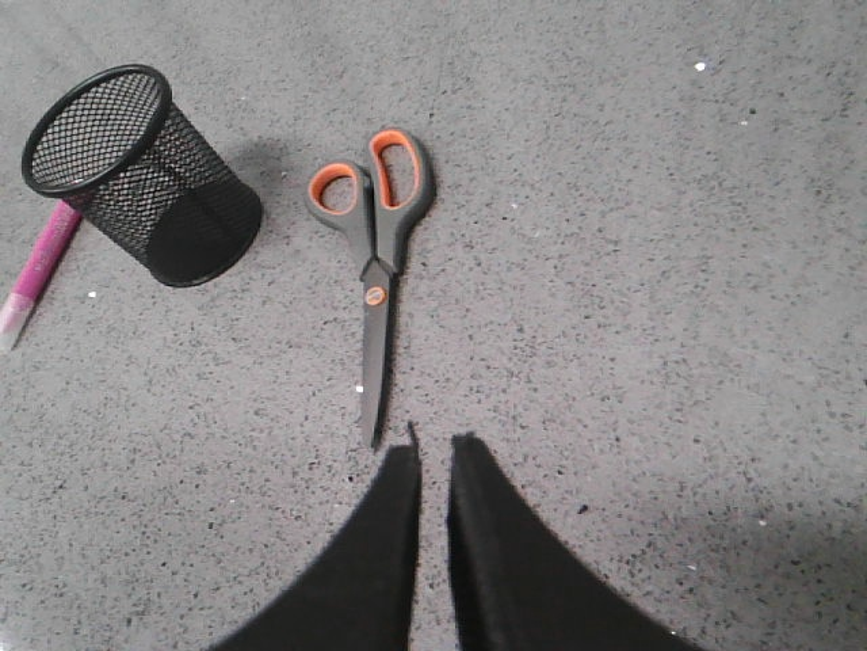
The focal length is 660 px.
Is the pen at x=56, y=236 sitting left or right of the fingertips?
left
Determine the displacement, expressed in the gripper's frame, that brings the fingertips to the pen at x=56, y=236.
Left: 25.8 cm, then down: 4.3 cm, then forward: 35.4 cm.
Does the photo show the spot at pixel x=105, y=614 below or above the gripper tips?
Below.
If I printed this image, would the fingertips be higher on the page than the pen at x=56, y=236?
No.
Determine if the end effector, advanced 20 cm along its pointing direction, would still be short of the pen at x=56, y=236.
Yes.
